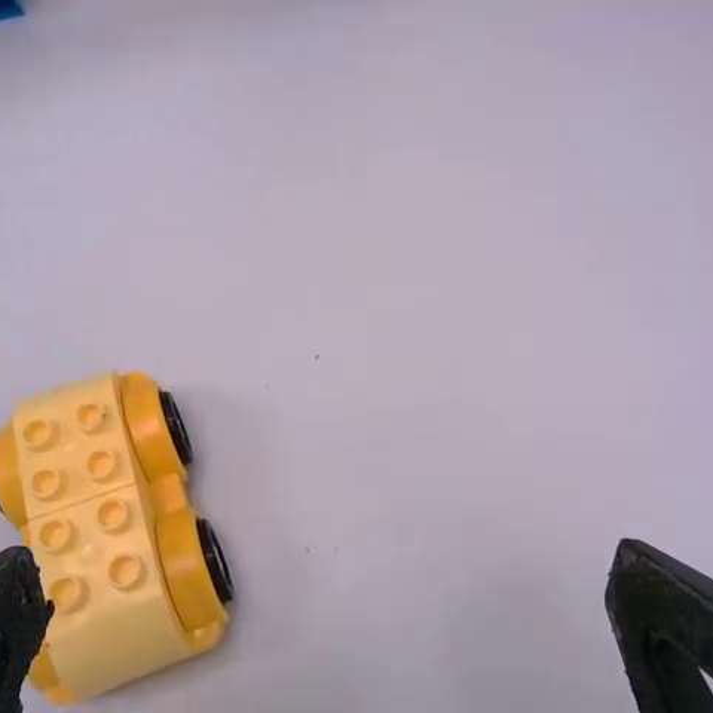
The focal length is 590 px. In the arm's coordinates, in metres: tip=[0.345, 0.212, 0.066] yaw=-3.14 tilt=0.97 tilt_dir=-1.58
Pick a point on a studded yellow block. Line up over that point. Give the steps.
Studded yellow block: at (86, 461)
Where the gripper would land: (320, 635)
Gap right in the image: about -0.068 m
Gap up in the image: about 0.042 m
Image right, in the arm's axes = (cos(yaw), sin(yaw)) = (cos(-3.14), sin(-3.14)) = (-1.000, -0.002)
Image up, in the arm's axes = (-sin(yaw), cos(yaw)) = (0.002, -1.000)
Move = gap right * image right + gap up * image up = -0.068 * (-1.000, -0.002) + 0.042 * (0.002, -1.000) = (0.068, -0.042) m
Target = tip + move = (0.345, 0.212) + (0.068, -0.042) = (0.413, 0.170) m
Length of the move = sqrt(0.068^2 + (-0.042)^2) = 0.080 m
Lined up before moving (within 0.02 m)? 0.080 >= 0.02, so no
